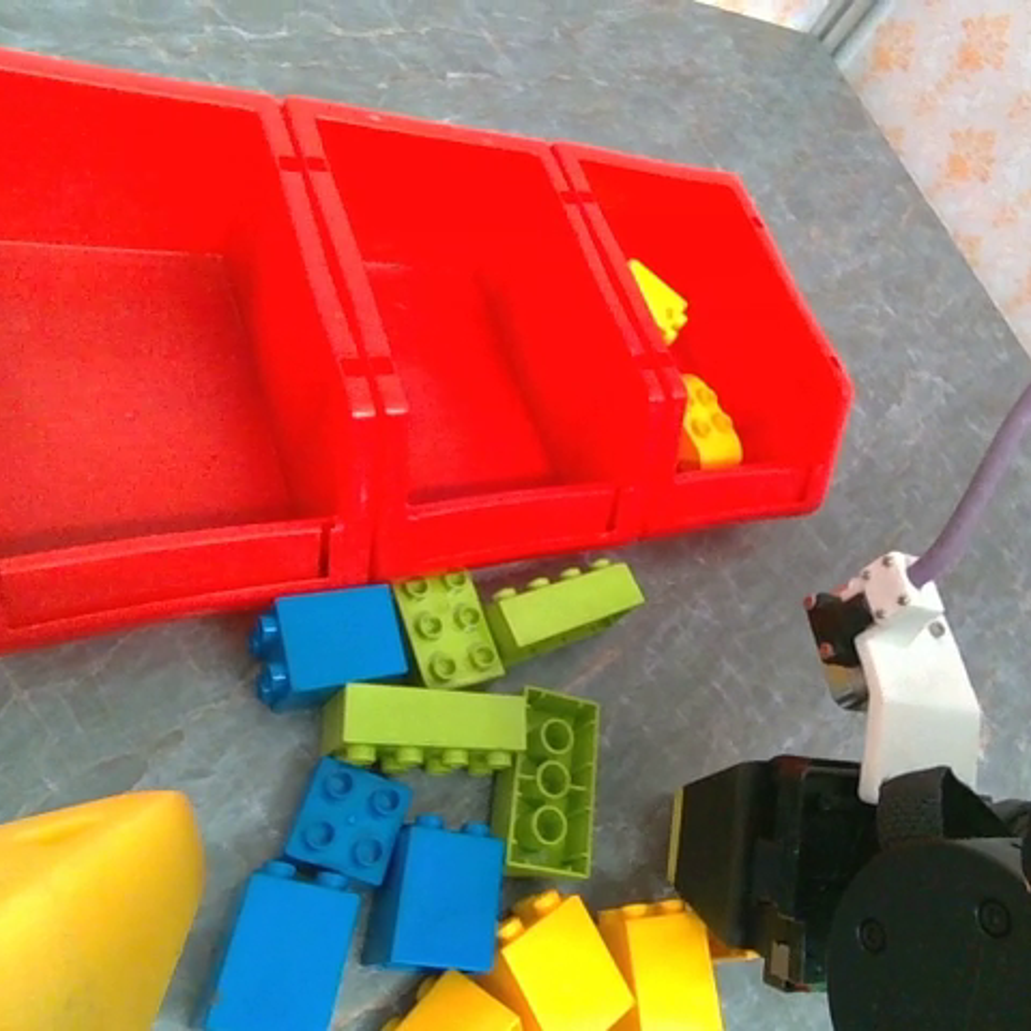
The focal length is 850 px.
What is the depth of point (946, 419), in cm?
60.2
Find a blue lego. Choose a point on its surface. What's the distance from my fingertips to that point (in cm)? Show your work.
Where the fingertips would meet: at (605, 830), depth ≈ 9.4 cm
Blue lego: at (434, 892), depth ≈ 25.5 cm
Ahead = object depth - fingertip depth = 25.5 - 9.4 = 16.1 cm
Right of the fingertips ≈ -5.0 cm
Down from the fingertips ≈ 7.9 cm
Distance = √(ahead² + right² + down²) = √(16.1² + (-5.0)² + 7.9²) = 18.6 cm
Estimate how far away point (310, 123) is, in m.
0.310
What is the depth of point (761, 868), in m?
0.254
